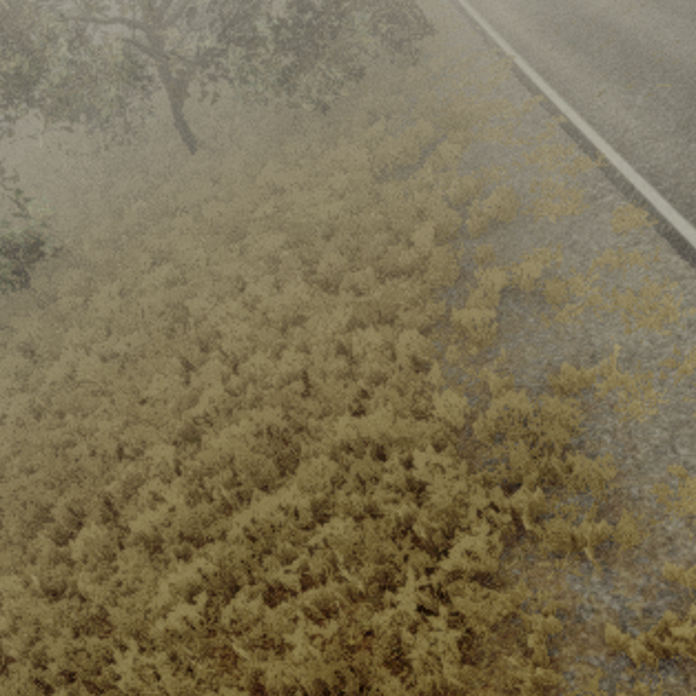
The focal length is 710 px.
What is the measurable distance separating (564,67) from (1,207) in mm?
17610

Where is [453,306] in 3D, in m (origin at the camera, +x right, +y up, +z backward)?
(1.49, 0.52, -10.63)

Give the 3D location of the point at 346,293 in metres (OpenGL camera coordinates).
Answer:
(-0.07, 0.81, -11.95)

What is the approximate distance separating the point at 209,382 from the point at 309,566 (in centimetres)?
403

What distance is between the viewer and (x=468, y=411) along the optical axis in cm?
867

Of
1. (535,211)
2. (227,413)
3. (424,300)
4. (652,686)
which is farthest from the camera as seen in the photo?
(535,211)

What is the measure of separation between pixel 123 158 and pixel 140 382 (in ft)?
45.0

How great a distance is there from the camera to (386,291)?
11.4 m

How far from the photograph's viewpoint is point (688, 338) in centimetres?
892

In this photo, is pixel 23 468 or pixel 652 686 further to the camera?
pixel 23 468

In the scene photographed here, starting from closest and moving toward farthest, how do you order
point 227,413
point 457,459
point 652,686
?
point 652,686 < point 457,459 < point 227,413

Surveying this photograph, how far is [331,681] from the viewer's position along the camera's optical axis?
6.05m

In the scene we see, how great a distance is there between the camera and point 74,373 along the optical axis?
41.9 feet

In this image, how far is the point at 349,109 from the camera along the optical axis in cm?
2090

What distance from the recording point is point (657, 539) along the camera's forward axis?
6.70m

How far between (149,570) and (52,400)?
18.1ft

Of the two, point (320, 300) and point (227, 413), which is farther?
point (320, 300)

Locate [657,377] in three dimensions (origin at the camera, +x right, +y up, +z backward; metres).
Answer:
(3.53, -0.41, -8.50)

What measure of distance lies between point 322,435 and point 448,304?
10.3 ft

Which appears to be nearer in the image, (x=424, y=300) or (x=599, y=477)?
(x=599, y=477)

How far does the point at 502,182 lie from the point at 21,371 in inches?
389

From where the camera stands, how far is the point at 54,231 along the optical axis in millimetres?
19522

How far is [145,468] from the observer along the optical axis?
9.89m
